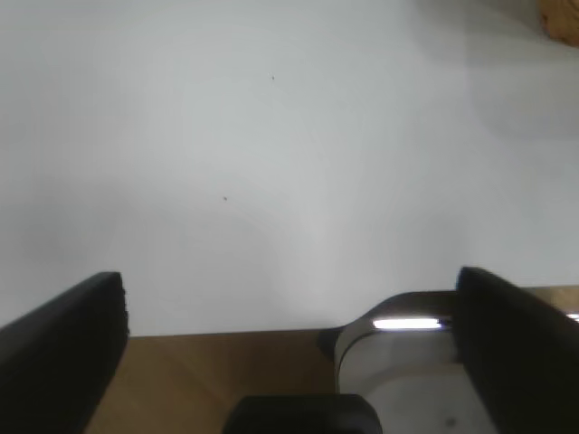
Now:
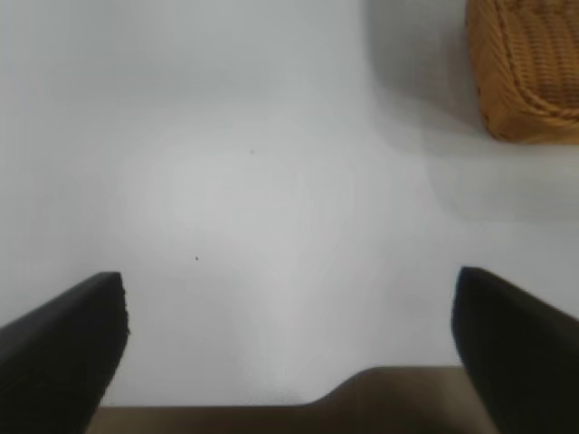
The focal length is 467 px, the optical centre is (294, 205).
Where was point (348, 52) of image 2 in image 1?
out of view
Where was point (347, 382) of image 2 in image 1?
[378, 309]
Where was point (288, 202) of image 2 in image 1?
[316, 132]
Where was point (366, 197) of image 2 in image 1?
[400, 121]
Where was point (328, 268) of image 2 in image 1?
[359, 201]
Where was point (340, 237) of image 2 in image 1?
[371, 167]
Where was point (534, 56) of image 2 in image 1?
out of view
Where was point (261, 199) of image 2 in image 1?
[288, 129]
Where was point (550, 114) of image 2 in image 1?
out of view
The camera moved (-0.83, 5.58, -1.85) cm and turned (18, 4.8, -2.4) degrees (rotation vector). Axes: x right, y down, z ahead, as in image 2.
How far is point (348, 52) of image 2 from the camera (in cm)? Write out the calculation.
Match in image 1: out of view, so can't triangulate
Depth: about 40.7 cm
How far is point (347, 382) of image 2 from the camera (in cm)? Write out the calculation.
Match in image 1: (378, 309)
Lens distortion: small
Without the rotation = (378, 309) rotated by (-18, -4.8, 2.4) degrees = (338, 481)
Disparity in y = 481 - 382 = 99 px
Pixels from centre = 481 - 205 = 276 px
Depth = (focal length * move down - pixels from centre * move ahead) / disparity = (467 * 5.58 - 276 * (-1.85)) / 99 = (2605.86 - (-510.6)) / 99 = 3116.46 / 99 = 31.5 cm
